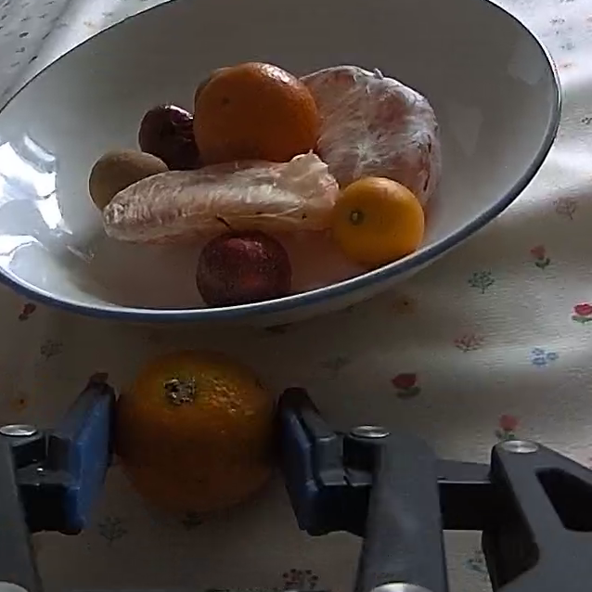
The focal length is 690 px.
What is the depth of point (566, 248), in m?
0.189
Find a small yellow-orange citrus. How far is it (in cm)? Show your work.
Position in the image: (378, 222)
Opposite edges: (331, 239), (419, 201)
Size in pixels = √((419 − 331)² + (239 − 201)²) = 96 px
True size ≈ 2.6 cm
Distance from the camera = focal length × true size / size in pixels = 690 × 2.6 / 96 = 18.7 cm
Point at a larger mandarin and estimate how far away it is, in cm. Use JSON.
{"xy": [197, 431], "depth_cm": 12.2}
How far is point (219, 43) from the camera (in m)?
0.302
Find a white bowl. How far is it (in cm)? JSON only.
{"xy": [32, 189], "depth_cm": 25.0}
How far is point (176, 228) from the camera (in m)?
0.201
